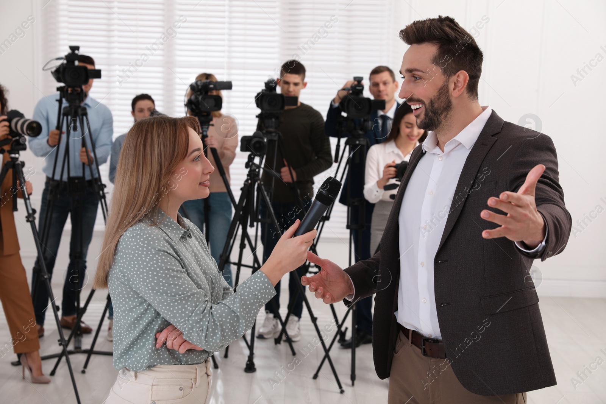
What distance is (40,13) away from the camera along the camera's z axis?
14.6 feet

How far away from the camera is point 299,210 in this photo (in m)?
3.21

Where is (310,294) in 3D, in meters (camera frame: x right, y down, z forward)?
(0.07, 0.84, 4.45)

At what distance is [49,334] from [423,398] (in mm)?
2945

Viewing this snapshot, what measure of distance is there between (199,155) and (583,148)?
4.16 m

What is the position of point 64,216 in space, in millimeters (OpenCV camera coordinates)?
(-1664, 98, 3396)

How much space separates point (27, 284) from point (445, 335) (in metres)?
2.37

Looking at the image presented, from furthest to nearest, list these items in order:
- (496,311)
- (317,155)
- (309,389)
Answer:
1. (317,155)
2. (309,389)
3. (496,311)

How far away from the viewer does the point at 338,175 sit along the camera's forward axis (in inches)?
177

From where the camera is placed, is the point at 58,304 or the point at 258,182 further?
the point at 58,304

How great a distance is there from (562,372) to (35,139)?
3804 mm

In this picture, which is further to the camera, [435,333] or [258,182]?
[258,182]

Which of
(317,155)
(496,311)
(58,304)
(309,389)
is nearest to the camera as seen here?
(496,311)

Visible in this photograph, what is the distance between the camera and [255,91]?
184 inches

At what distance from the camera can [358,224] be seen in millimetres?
2965

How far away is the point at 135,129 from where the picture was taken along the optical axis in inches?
48.3

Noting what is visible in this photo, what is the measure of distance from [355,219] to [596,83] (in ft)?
9.23

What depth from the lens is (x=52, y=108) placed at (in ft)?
11.6

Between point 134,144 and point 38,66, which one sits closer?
point 134,144

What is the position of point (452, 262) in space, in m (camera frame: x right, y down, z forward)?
(0.38, 0.15, 1.22)

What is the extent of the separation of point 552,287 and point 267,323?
2.80 metres

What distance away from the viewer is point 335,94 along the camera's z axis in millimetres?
4637

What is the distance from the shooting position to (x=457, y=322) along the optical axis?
1224mm
